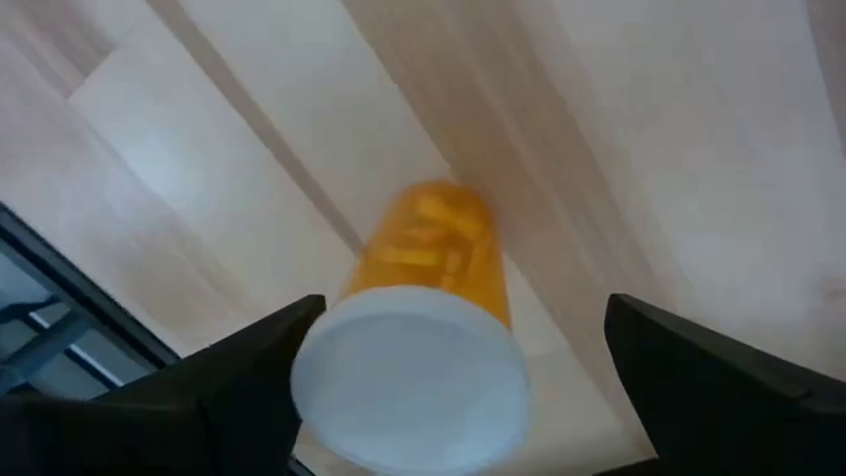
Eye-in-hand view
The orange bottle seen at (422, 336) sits 3 cm from the gripper's fingertips.
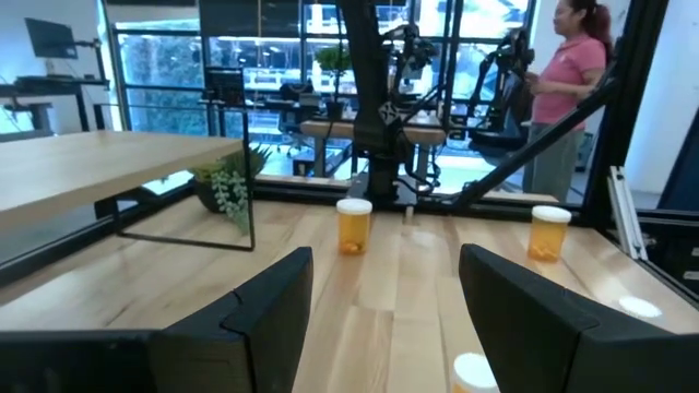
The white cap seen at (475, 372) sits 13 cm from the gripper's fingertips.
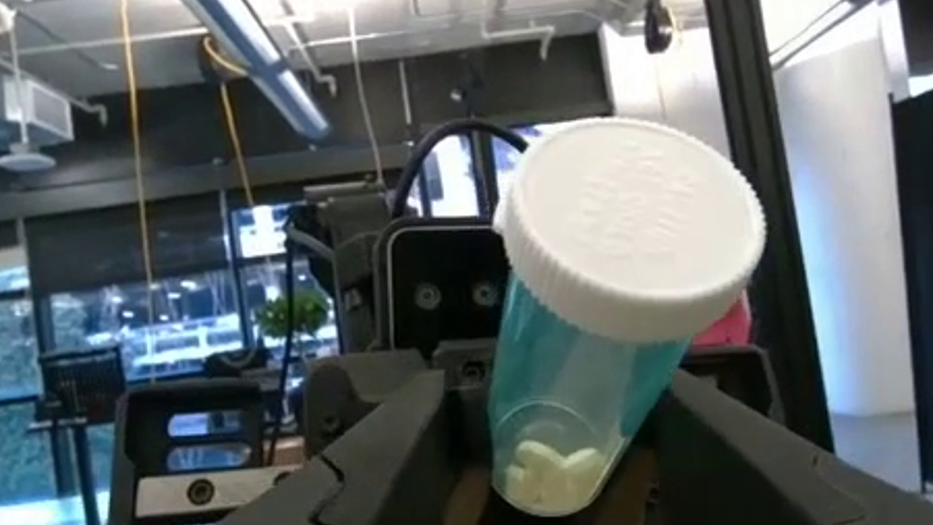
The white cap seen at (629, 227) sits 6 cm from the gripper's fingertips.
